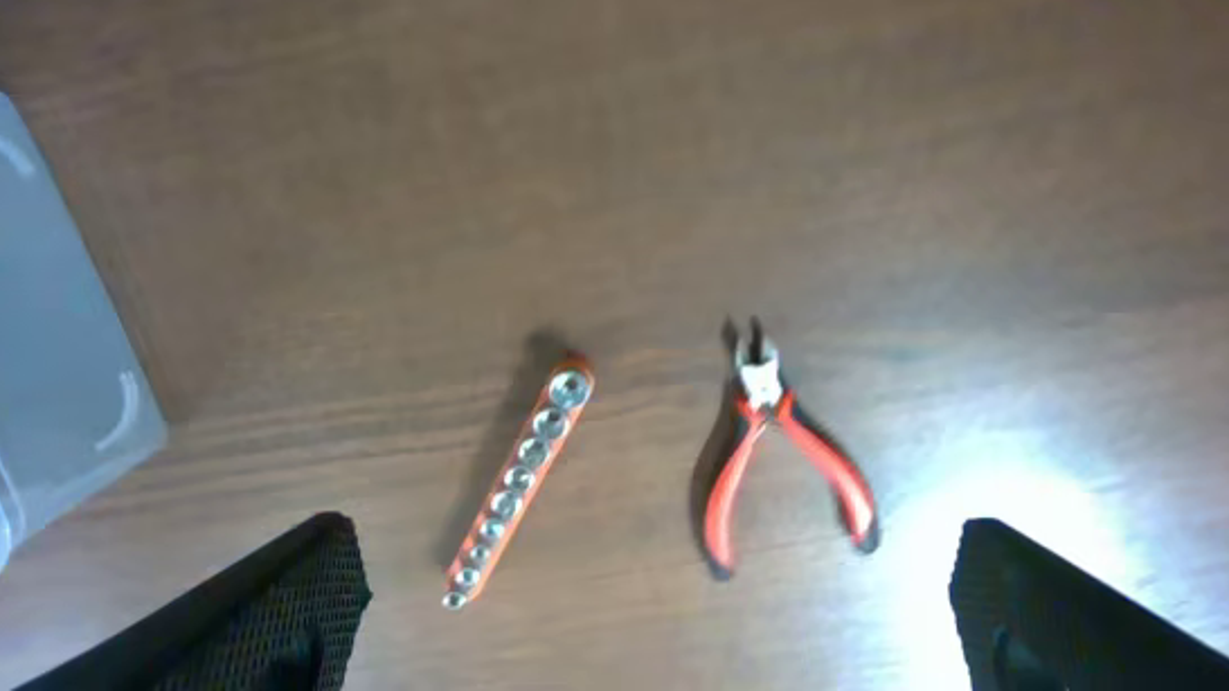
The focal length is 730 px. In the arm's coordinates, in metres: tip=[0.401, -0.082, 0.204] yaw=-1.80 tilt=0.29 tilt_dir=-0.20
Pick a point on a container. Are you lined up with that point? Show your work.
Container: at (50, 419)
Going straight down, the gripper lands at: (658, 294)
Error right in the image ≈ -0.221 m
Error up in the image ≈ -0.040 m
Image right, in the arm's axes = (cos(yaw), sin(yaw)) = (cos(-1.80), sin(-1.80)) = (-0.227, -0.974)
Image up, in the arm's axes = (-sin(yaw), cos(yaw)) = (0.974, -0.227)
Move = error right × image right + error up × image up = -0.221 × (-0.227, -0.974) + (-0.040) × (0.974, -0.227) = (0.011, 0.224) m
Target = tip + move = (0.401, -0.082) + (0.011, 0.224) = (0.412, 0.142) m
Length of the move = √(0.011² + 0.224²) = 0.224 m
Lined up (within 0.02 m)? 0.224 ≥ 0.02, so no
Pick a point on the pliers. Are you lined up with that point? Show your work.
Pliers: at (764, 406)
Going straight down, the gripper lands at: (658, 294)
Error right in the image ≈ 0.045 m
Error up in the image ≈ -0.046 m
Image right, in the arm's axes = (cos(yaw), sin(yaw)) = (cos(-1.80), sin(-1.80)) = (-0.227, -0.974)
Image up, in the arm's axes = (-sin(yaw), cos(yaw)) = (0.974, -0.227)
Move = error right × image right + error up × image up = 0.045 × (-0.227, -0.974) + (-0.046) × (0.974, -0.227) = (-0.055, -0.033) m
Target = tip + move = (0.401, -0.082) + (-0.055, -0.033) = (0.346, -0.115) m
Length of the move = √((-0.055)² + (-0.033)²) = 0.064 m
Lined up (within 0.02 m)? 0.064 ≥ 0.02, so no
